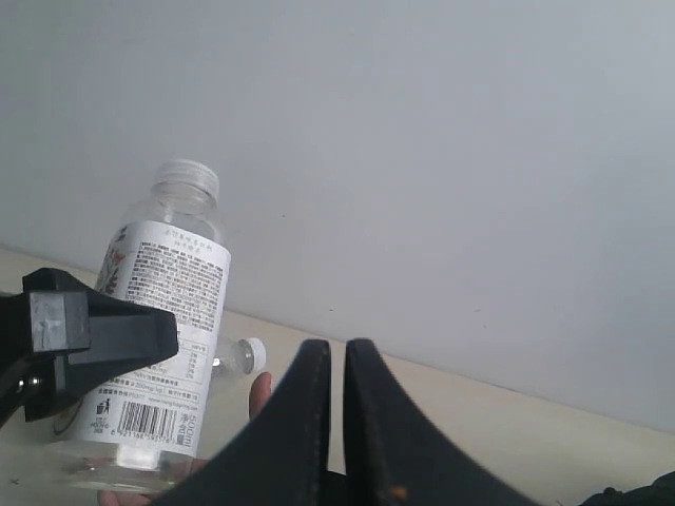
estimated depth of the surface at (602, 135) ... 61 centimeters.
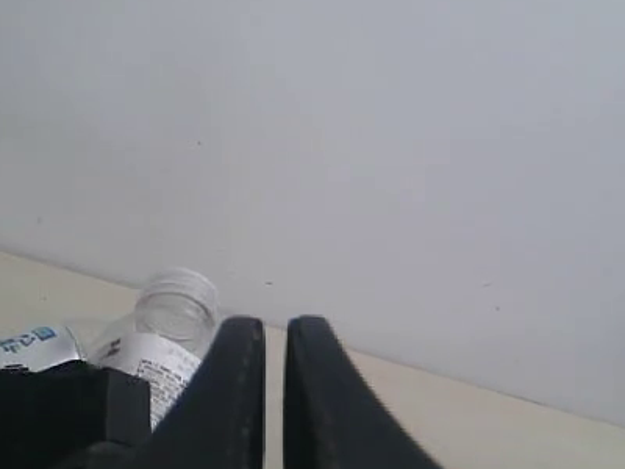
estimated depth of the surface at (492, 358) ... 74 centimeters.
